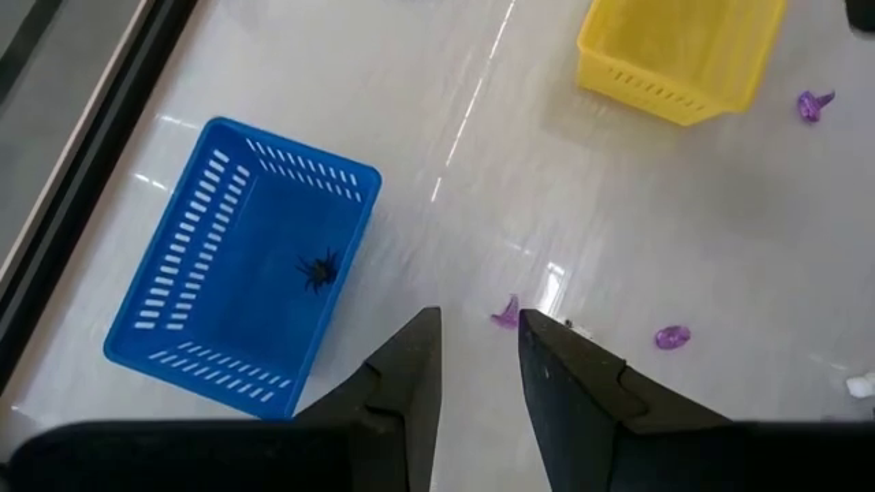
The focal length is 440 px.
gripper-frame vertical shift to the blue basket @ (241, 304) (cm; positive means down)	8
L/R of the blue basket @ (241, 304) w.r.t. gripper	left
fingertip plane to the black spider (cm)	19
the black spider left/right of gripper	left
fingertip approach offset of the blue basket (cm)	17
